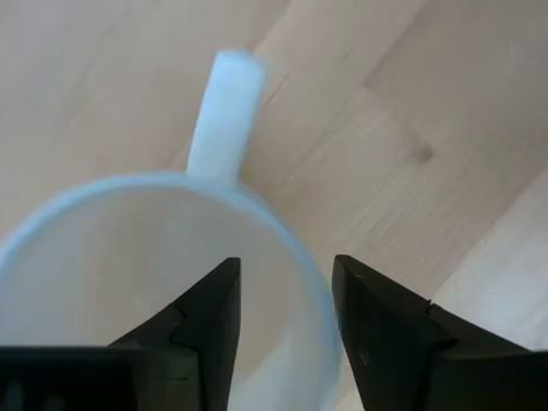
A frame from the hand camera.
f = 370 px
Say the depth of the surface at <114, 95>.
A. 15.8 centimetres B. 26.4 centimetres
A

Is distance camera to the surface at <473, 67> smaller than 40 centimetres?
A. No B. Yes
B

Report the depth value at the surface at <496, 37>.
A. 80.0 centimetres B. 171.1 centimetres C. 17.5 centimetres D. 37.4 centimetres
C

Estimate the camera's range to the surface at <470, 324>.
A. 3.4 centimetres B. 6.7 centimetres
B

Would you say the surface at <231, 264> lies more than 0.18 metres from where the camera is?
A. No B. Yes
A

